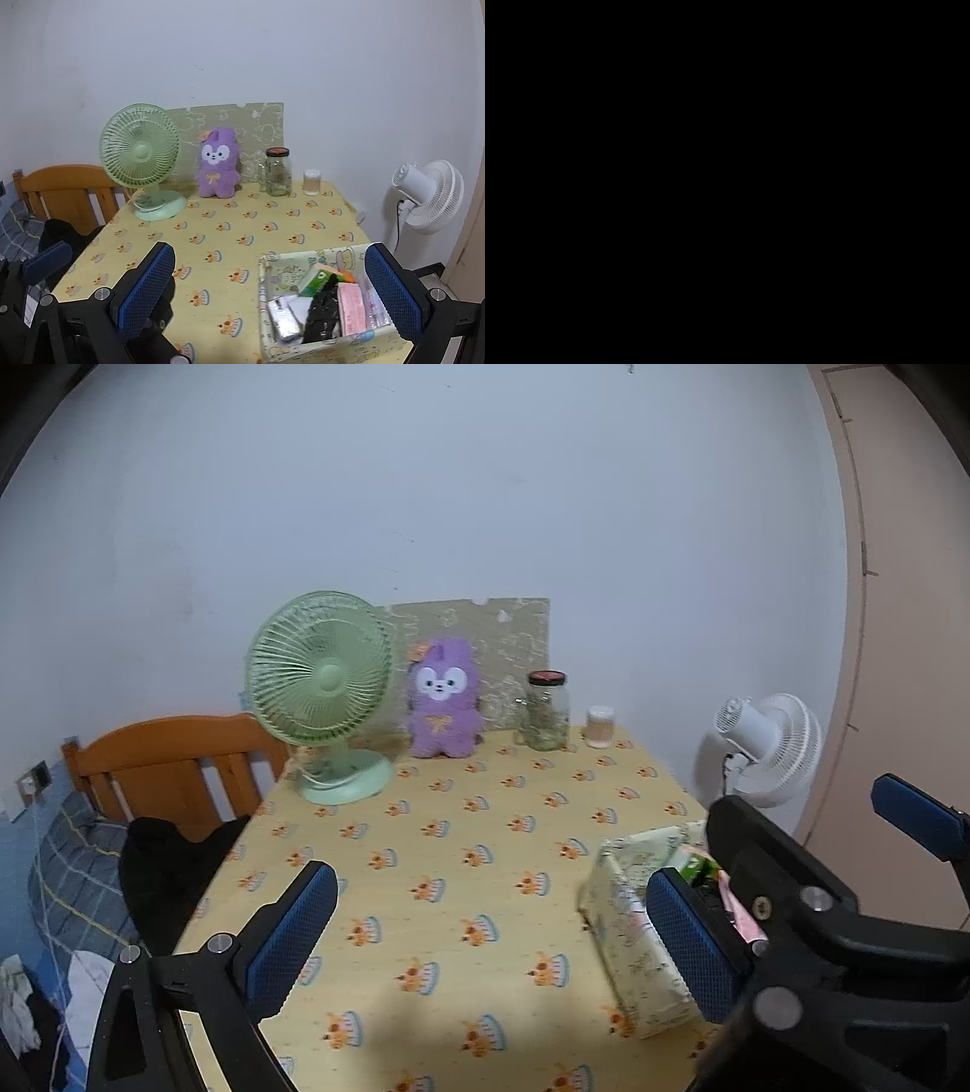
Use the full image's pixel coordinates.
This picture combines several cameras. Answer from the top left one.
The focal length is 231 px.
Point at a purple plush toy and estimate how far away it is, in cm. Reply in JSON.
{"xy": [219, 164], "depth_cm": 69.6}
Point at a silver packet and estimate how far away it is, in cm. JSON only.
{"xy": [284, 320], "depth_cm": 22.3}
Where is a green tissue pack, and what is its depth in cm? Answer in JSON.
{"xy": [318, 281], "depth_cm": 30.0}
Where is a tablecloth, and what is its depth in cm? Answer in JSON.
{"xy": [233, 232], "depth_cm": 54.8}
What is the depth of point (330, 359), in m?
0.198
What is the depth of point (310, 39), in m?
0.661
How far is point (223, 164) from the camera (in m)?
0.699
